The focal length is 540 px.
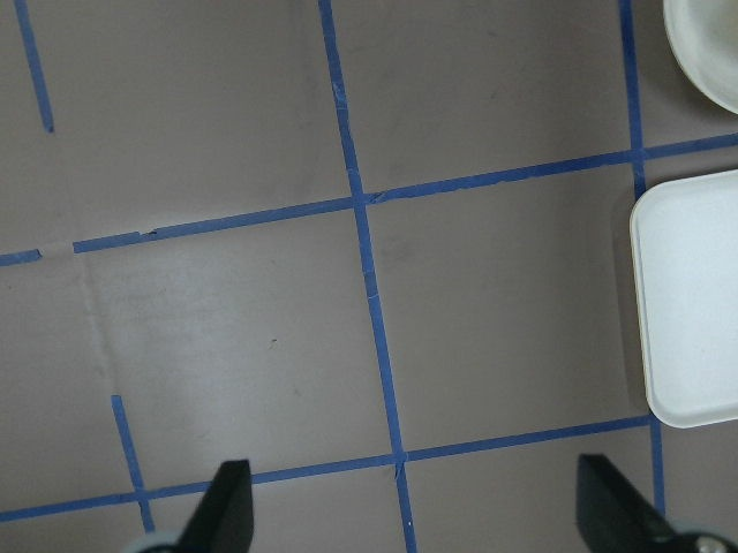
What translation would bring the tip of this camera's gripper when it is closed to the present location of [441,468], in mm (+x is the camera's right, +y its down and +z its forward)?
(54, 123, 344)

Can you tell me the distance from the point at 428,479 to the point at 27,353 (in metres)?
0.387

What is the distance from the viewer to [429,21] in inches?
17.04

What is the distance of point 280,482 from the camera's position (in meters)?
0.507

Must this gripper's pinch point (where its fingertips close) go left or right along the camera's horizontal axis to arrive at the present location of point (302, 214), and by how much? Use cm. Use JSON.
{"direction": "left", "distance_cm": 7.1}

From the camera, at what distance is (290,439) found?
1.636ft

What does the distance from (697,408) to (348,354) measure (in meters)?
0.323

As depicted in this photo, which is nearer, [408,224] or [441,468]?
[408,224]

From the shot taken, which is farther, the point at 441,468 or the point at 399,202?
the point at 441,468

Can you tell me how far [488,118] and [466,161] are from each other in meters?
0.040

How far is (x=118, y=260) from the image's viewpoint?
469 millimetres

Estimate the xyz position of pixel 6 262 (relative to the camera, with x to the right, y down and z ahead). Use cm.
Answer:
(-32.1, -1.3, 47.0)

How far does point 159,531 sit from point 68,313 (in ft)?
0.745

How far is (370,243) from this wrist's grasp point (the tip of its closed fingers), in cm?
31.8

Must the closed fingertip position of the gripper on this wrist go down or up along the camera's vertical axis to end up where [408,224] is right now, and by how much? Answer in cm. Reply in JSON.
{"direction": "up", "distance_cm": 10.3}

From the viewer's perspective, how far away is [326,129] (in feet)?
1.472

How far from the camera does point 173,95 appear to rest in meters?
0.444

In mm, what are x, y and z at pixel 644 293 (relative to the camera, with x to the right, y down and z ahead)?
(239, 15, 470)

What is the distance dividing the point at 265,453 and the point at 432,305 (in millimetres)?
209

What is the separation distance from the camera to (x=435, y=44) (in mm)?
436

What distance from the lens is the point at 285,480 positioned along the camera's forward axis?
50.7 centimetres

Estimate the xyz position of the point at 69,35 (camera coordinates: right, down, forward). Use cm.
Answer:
(-24.6, -19.8, 43.6)

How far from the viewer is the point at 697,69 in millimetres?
430

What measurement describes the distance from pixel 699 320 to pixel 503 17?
31.3 cm

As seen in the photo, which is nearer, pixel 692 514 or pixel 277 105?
pixel 277 105
